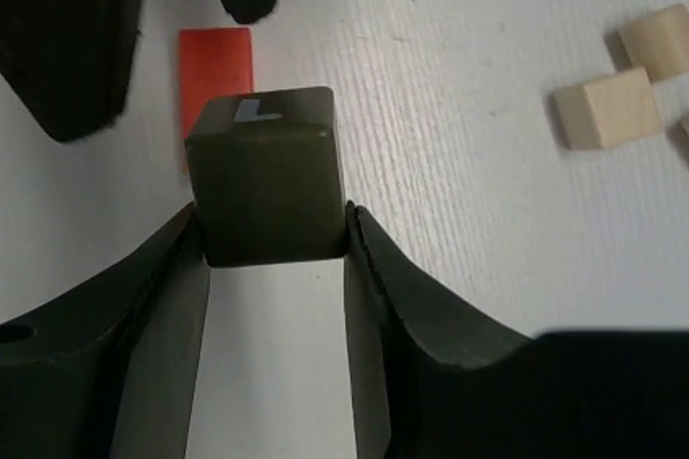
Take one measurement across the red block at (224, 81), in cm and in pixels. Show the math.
Real span: about 2.9 cm
Opposite edges: (181, 83), (253, 81)
Span in the image = sqrt((253 - 181)^2 + (83 - 81)^2) = 72 px
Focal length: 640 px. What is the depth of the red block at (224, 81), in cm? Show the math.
Distance = focal length * real span / span in the image = 640 * 2.9 / 72 = 25.8 cm
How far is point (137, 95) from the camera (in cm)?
28.8
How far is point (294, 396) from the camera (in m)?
0.287
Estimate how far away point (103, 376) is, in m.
0.068
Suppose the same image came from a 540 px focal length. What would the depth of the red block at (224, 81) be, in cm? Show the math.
Distance = focal length * real span / span in the image = 540 * 2.9 / 72 = 21.8 cm
